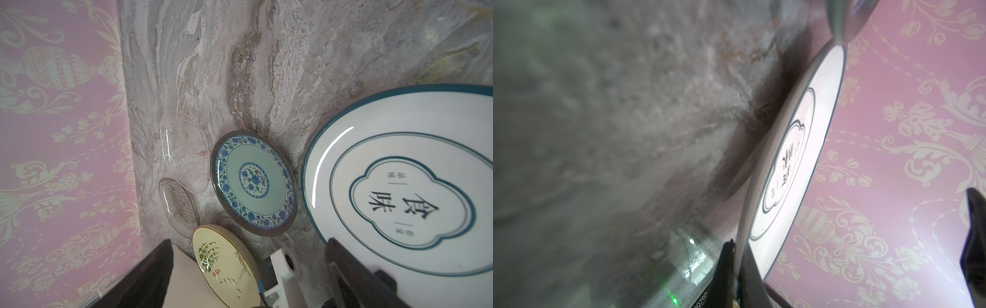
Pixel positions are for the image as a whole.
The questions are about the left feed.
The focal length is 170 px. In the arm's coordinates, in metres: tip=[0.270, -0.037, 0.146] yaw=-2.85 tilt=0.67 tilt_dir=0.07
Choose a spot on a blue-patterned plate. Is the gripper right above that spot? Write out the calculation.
Blue-patterned plate: pixel (254, 182)
Going straight down, the gripper lands at: (317, 167)
Error right in the picture ≈ -0.089 m
Error up in the picture ≈ -0.050 m
Picture right, in the arm's axes = (cos(yaw), sin(yaw)) = (cos(-2.85), sin(-2.85)) = (-0.958, -0.287)
Picture up, in the arm's axes = (-sin(yaw), cos(yaw)) = (0.287, -0.958)
Move = error right × picture right + error up × picture up = -0.089 × (-0.958, -0.287) + (-0.050) × (0.287, -0.958) = (0.071, 0.073) m
Target = tip + move = (0.270, -0.037) + (0.071, 0.073) = (0.341, 0.036) m
Length of the move = √(0.071² + 0.073²) = 0.102 m
Lined up (within 0.02 m)? 0.102 ≥ 0.02, so no
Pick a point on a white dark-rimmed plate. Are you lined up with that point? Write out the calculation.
White dark-rimmed plate: pixel (400, 186)
Going straight down, the gripper lands at: (317, 167)
Error right in the picture ≈ 0.070 m
Error up in the picture ≈ -0.002 m
Picture right, in the arm's axes = (cos(yaw), sin(yaw)) = (cos(-2.85), sin(-2.85)) = (-0.958, -0.287)
Picture up, in the arm's axes = (-sin(yaw), cos(yaw)) = (0.287, -0.958)
Move = error right × picture right + error up × picture up = 0.070 × (-0.958, -0.287) + (-0.002) × (0.287, -0.958) = (-0.068, -0.018) m
Target = tip + move = (0.270, -0.037) + (-0.068, -0.018) = (0.202, -0.055) m
Length of the move = √((-0.068)² + (-0.018)²) = 0.070 m
Lined up (within 0.02 m)? 0.070 ≥ 0.02, so no
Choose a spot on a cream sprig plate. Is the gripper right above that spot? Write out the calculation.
Cream sprig plate: pixel (224, 264)
Going straight down, the gripper lands at: (317, 167)
Error right in the picture ≈ -0.164 m
Error up in the picture ≈ -0.259 m
Picture right, in the arm's axes = (cos(yaw), sin(yaw)) = (cos(-2.85), sin(-2.85)) = (-0.958, -0.287)
Picture up, in the arm's axes = (-sin(yaw), cos(yaw)) = (0.287, -0.958)
Move = error right × picture right + error up × picture up = -0.164 × (-0.958, -0.287) + (-0.259) × (0.287, -0.958) = (0.083, 0.295) m
Target = tip + move = (0.270, -0.037) + (0.083, 0.295) = (0.353, 0.258) m
Length of the move = √(0.083² + 0.295²) = 0.306 m
Lined up (within 0.02 m)? 0.306 ≥ 0.02, so no
